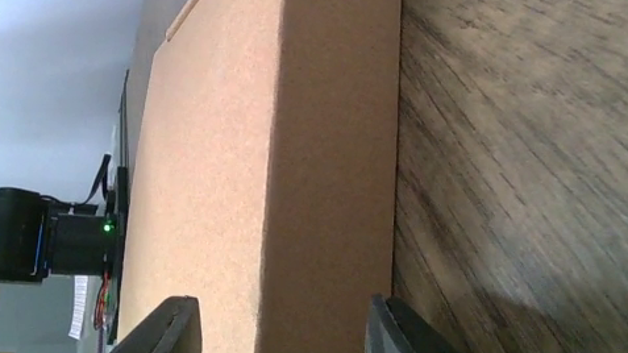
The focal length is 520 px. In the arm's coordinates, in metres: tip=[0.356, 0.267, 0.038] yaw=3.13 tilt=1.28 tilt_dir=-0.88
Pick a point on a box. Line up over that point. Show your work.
Box: pixel (261, 216)
Going straight down, the gripper lands at: (283, 326)
Gap right in the image ≈ 0.001 m
Gap up in the image ≈ 0.020 m
Image right, in the arm's axes = (cos(yaw), sin(yaw)) = (cos(3.13), sin(3.13)) = (-1.000, 0.012)
Image up, in the arm's axes = (-sin(yaw), cos(yaw)) = (-0.012, -1.000)
Move = gap right × image right + gap up × image up = 0.001 × (-1.000, 0.012) + 0.020 × (-0.012, -1.000) = (-0.001, -0.020) m
Target = tip + move = (0.356, 0.267) + (-0.001, -0.020) = (0.355, 0.247) m
Length of the move = √((-0.001)² + (-0.020)²) = 0.02002 m
Lined up before moving (within 0.02 m)? 0.02002 ≥ 0.02, so no
